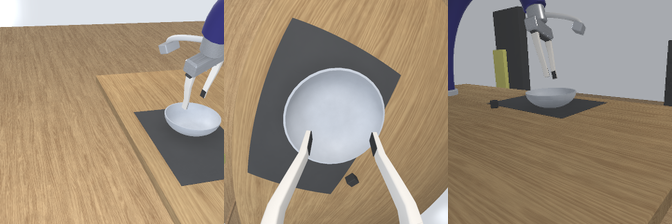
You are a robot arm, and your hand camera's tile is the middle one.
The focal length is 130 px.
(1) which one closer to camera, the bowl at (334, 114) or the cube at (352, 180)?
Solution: bowl
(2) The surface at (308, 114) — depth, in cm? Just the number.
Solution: 20.5
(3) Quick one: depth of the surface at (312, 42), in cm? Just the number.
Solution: 17.3
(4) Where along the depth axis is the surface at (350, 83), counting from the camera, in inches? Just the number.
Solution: 7.5
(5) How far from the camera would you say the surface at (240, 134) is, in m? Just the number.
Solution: 0.197
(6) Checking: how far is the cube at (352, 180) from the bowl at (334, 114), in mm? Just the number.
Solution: 156
